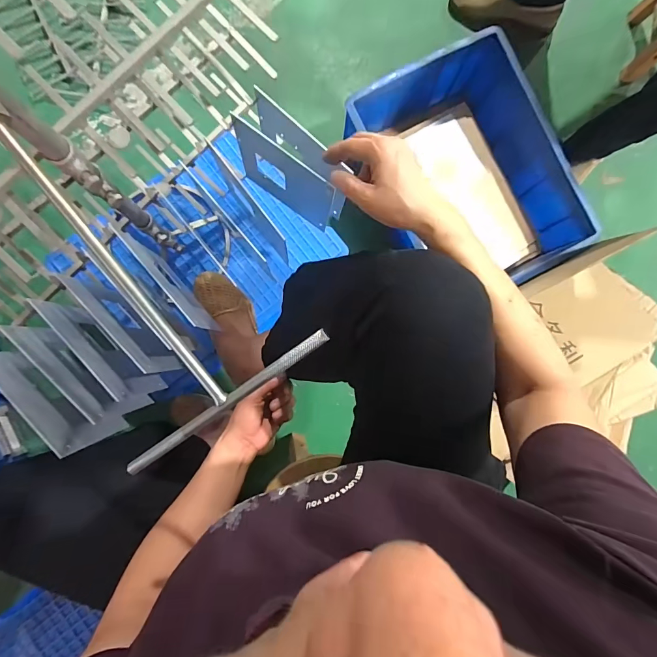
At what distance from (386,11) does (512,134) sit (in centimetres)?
50.3

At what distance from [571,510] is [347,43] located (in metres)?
1.145

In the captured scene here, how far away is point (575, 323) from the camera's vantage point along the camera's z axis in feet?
2.857

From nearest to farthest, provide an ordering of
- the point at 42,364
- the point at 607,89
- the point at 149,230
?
the point at 42,364, the point at 149,230, the point at 607,89

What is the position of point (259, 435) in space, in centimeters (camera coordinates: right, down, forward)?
(-9.8, 15.2, 51.8)

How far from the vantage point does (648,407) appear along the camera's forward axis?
2.760 feet

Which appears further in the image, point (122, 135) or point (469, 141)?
point (469, 141)

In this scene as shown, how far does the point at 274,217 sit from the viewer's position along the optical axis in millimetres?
725

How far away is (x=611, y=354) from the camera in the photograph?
2.762 ft

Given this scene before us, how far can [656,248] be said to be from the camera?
1.035 metres

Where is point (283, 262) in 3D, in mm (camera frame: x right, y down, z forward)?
(-91, -130, 747)

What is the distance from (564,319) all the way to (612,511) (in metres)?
0.784

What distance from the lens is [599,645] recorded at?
15.3 cm

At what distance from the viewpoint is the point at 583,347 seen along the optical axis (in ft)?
2.811

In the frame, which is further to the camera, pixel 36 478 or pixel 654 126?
pixel 654 126

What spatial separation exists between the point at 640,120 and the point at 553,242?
25.4 cm

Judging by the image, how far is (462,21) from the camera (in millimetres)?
1013

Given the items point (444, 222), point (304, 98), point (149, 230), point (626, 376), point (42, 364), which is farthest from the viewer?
point (304, 98)

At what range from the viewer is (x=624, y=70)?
1.039 m

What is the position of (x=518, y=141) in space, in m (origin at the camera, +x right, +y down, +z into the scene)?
(0.423, -0.414, 0.847)

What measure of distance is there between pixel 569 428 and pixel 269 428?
0.384 meters

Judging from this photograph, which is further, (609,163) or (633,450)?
(633,450)

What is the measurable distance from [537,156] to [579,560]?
86.9 cm
